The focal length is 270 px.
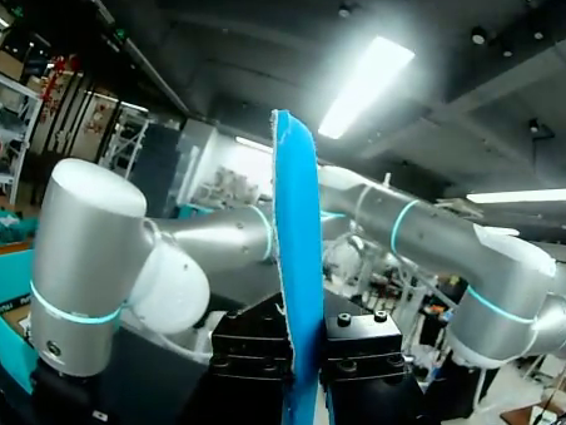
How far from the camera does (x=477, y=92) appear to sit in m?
1.593

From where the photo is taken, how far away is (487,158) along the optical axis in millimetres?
2666

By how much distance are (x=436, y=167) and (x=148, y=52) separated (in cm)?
461.4

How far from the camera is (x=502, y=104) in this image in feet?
5.775

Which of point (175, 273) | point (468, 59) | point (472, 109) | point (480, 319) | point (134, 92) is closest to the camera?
point (175, 273)

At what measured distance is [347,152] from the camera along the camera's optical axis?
419.3 centimetres

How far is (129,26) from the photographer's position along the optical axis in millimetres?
2312

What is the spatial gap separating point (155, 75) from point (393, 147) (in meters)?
3.731

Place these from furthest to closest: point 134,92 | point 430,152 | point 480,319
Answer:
point 134,92 > point 430,152 > point 480,319

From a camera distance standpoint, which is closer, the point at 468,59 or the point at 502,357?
the point at 502,357

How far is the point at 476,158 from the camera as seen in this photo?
2804 mm

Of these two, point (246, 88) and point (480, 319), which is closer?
point (480, 319)

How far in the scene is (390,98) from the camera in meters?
2.565

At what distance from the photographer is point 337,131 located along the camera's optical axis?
290.5 centimetres

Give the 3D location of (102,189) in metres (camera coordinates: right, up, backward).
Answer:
(-0.131, 0.014, -0.158)

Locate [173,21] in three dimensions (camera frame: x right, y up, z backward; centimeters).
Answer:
(-138.0, 223.1, -236.6)

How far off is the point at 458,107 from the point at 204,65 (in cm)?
322.1

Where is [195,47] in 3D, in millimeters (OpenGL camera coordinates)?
(-1170, 2087, -2792)

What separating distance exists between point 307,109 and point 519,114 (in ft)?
8.974

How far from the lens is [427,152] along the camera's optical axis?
325.6 cm

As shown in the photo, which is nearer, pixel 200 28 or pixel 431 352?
pixel 431 352

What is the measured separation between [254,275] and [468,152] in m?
3.007

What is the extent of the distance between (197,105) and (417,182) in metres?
4.031
